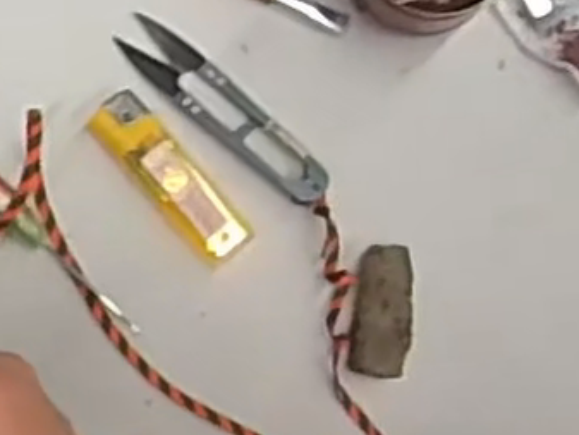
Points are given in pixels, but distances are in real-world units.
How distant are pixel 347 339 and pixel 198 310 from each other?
0.199 ft

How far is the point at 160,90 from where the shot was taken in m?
0.480

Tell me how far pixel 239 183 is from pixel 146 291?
0.057 metres

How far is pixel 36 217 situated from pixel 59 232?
0.036 ft

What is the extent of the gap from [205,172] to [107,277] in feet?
0.188

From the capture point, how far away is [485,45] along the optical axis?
504 mm

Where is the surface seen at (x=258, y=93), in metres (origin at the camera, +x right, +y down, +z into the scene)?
(-0.013, -0.051, 0.494)

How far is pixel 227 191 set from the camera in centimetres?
47.7

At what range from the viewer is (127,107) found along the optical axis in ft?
1.552

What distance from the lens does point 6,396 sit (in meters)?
0.273

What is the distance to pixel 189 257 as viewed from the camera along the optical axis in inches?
18.68

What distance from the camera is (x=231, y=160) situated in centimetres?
47.9

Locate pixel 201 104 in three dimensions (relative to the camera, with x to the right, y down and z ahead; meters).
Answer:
(-0.035, -0.046, 0.480)

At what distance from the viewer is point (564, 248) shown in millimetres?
507

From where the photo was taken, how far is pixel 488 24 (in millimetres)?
504

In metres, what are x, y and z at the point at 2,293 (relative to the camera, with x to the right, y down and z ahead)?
(-0.113, 0.030, 0.460)

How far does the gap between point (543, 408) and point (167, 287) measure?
165mm

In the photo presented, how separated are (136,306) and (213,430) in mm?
58
